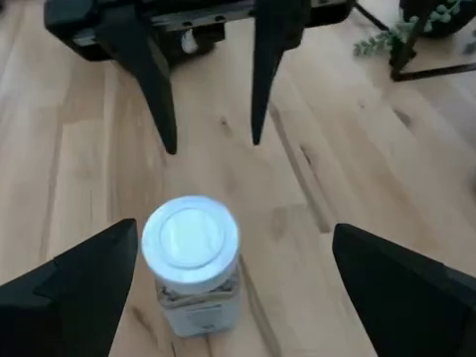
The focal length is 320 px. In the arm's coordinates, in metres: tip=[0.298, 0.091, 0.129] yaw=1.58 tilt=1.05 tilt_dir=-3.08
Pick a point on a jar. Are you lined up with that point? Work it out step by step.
Jar: pixel (190, 260)
Where the gripper would land if it went straight down: (244, 338)
Offset right in the picture ≈ -0.021 m
Offset up in the picture ≈ 0.006 m
Picture right, in the arm's axes = (cos(yaw), sin(yaw)) = (cos(1.58), sin(1.58)) = (-0.009, 1.000)
Picture up, in the arm's axes = (-sin(yaw), cos(yaw)) = (-1.000, -0.009)
Move = offset right × picture right + offset up × picture up = -0.021 × (-0.009, 1.000) + 0.006 × (-1.000, -0.009) = (-0.006, -0.021) m
Goal = tip + move = (0.298, 0.091) + (-0.006, -0.021) = (0.292, 0.070) m
Distance to move = √((-0.006)² + (-0.021)²) = 0.022 m
Lined up (within 0.02 m)? 0.022 ≥ 0.02, so no
